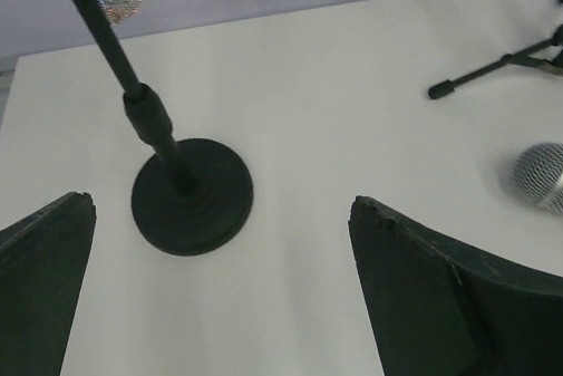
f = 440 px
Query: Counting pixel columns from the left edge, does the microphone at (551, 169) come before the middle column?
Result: no
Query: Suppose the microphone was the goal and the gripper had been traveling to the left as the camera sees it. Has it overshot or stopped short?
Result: overshot
